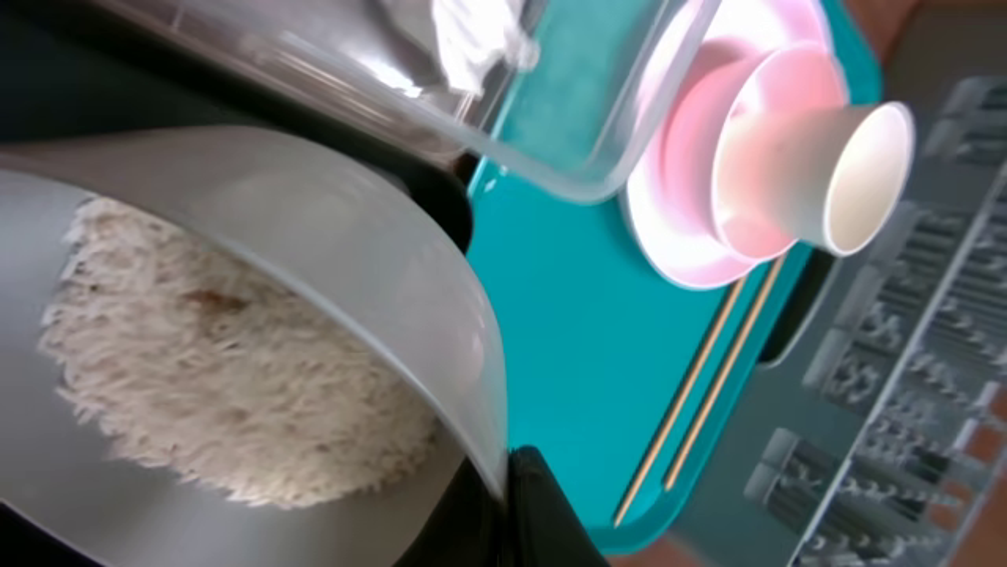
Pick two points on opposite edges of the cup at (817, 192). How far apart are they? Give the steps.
True size ≈ 7.3 cm
Opposite edges: (811, 109), (822, 247)
Size in the image = √((822 - 811)² + (247 - 109)²) = 138 px
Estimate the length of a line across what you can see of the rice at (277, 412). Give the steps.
True size ≈ 8.8 cm
Opposite edges: (57, 293), (400, 478)
Size in the image = √((400 - 57)² + (478 - 293)²) = 390 px
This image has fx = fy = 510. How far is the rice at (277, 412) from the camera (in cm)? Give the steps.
Depth = focal length × true size / size in the image = 510 × 8.8 / 390 = 11.5 cm
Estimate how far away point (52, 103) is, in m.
0.161
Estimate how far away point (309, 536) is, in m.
0.131
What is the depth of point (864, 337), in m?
0.368
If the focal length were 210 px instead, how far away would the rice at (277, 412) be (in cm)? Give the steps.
Depth = focal length × true size / size in the image = 210 × 8.8 / 390 = 4.7 cm
